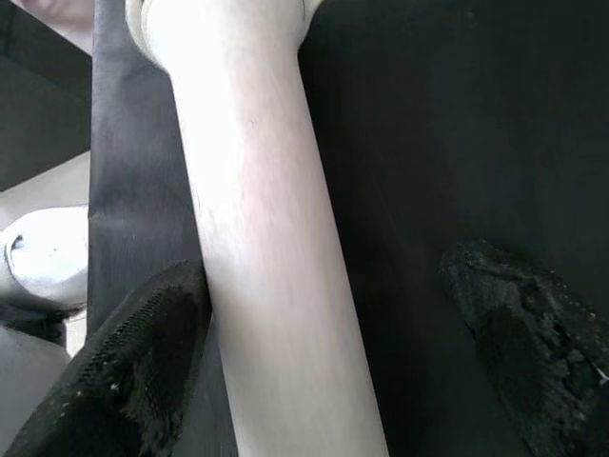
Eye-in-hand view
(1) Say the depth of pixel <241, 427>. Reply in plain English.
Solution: The z-distance from the camera to pixel <241, 427> is 9 cm.
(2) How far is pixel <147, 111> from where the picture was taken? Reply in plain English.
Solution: From where the picture was taken, pixel <147, 111> is about 17 cm away.
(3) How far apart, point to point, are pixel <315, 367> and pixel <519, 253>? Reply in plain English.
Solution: The distance from pixel <315, 367> to pixel <519, 253> is 6 cm.
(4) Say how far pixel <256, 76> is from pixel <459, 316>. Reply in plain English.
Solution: The real-world distance between pixel <256, 76> and pixel <459, 316> is approximately 8 cm.
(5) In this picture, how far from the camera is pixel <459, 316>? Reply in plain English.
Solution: The camera depth at pixel <459, 316> is 10 cm.
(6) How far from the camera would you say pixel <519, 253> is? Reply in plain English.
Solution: The camera is separated from pixel <519, 253> by 10 cm.
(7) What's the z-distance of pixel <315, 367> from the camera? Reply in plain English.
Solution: Pixel <315, 367> sits 8 cm from the camera.
